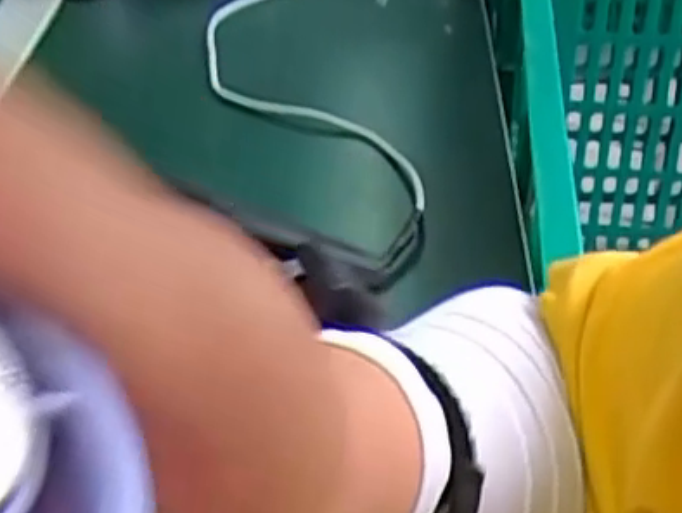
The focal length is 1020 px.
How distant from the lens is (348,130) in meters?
0.590

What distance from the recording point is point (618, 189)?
0.880 meters

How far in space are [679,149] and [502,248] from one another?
0.553ft

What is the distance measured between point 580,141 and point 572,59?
0.071 meters

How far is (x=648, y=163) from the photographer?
0.852 meters

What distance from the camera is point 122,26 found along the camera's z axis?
30.49 inches

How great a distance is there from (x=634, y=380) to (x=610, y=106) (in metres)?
0.614

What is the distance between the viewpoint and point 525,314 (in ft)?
0.973

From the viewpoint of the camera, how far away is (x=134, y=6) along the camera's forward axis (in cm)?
77.3

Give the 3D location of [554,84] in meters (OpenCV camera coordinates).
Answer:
(0.121, -0.098, 0.575)

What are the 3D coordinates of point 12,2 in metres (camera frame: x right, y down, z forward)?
(-0.252, -0.195, 0.805)

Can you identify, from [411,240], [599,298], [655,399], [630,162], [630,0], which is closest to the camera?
[655,399]

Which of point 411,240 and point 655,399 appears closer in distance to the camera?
point 655,399

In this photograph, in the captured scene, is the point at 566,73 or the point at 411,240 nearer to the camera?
the point at 411,240

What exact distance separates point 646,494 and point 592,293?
6.7 cm

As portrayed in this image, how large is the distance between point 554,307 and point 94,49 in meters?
0.580

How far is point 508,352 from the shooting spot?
271 mm

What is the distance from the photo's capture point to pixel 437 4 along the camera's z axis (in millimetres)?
750

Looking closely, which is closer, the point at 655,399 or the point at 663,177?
the point at 655,399

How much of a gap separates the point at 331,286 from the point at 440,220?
680 millimetres

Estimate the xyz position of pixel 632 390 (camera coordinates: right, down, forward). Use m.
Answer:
(0.072, 0.033, 0.246)

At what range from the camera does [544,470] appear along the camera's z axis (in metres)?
0.247

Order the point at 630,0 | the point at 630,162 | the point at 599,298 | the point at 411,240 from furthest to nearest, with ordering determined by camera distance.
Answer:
the point at 630,162
the point at 630,0
the point at 411,240
the point at 599,298
